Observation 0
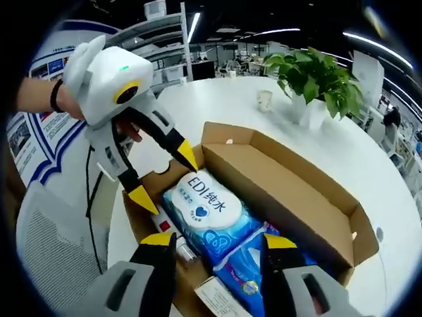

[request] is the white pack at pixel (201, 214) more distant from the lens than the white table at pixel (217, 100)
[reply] No
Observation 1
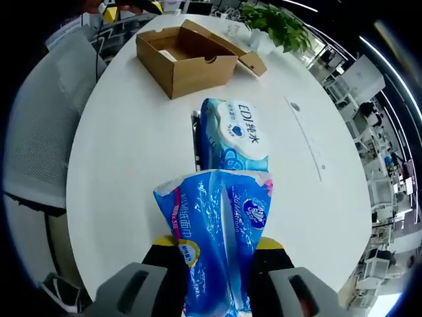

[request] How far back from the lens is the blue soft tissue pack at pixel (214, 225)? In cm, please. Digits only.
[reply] 7.6
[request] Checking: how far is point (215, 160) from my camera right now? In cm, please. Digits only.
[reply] 17.5
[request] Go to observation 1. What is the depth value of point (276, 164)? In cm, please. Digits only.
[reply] 26.2
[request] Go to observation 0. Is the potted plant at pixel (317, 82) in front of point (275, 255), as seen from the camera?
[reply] No
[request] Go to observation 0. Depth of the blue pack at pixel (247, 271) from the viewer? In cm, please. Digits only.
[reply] 12.1
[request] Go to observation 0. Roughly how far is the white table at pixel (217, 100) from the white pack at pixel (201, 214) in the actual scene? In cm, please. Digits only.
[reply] 63.3
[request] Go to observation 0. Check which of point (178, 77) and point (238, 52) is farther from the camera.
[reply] point (238, 52)
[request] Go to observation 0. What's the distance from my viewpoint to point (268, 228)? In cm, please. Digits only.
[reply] 16.5
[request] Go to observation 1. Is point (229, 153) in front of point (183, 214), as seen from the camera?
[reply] No
